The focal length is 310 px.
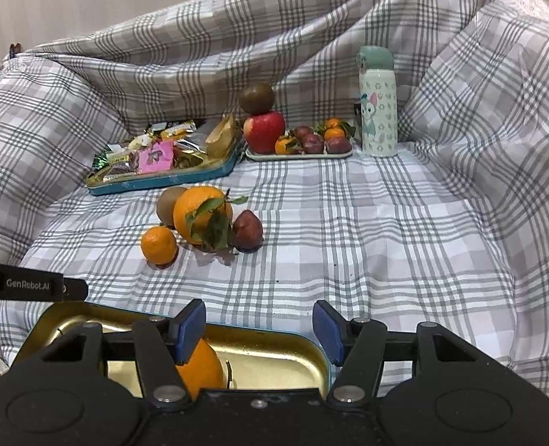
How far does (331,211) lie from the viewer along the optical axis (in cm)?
37.7

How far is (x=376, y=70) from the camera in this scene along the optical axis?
439 mm

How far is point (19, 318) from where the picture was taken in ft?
0.985

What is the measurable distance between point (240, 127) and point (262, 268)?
0.368 meters

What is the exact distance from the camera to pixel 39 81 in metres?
0.492

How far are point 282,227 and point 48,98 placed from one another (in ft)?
1.884

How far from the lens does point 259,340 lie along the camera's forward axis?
0.844ft

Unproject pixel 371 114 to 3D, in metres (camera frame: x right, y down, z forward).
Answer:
(0.163, -0.182, 0.475)

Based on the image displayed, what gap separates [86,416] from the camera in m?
0.041

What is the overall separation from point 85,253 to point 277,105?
17.45 inches

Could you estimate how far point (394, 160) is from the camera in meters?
0.486

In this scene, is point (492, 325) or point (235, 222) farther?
point (235, 222)

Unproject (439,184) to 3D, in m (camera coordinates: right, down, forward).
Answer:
(0.249, -0.060, 0.413)

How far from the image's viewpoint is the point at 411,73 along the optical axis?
0.469 meters

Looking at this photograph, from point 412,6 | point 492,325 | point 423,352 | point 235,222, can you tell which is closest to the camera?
point 423,352

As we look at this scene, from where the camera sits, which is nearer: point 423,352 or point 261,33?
point 423,352

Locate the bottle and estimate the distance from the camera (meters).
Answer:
(377,105), 0.462 meters

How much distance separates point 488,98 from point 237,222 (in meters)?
0.363
